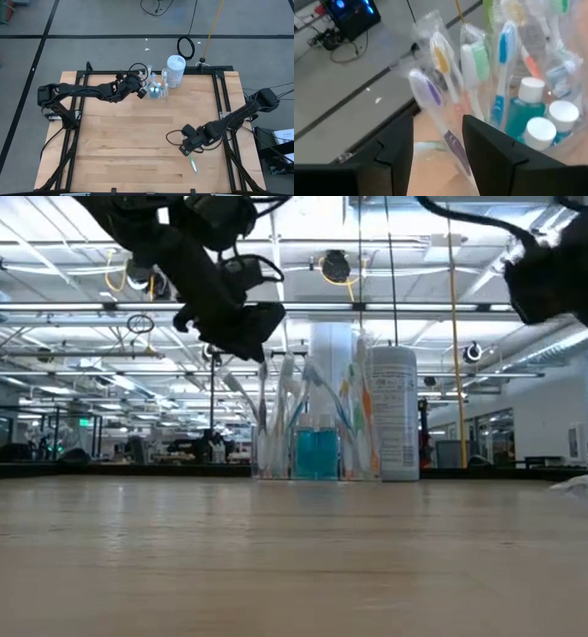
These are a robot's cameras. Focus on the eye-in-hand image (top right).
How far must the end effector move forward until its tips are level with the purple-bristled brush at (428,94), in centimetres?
1.8 cm.
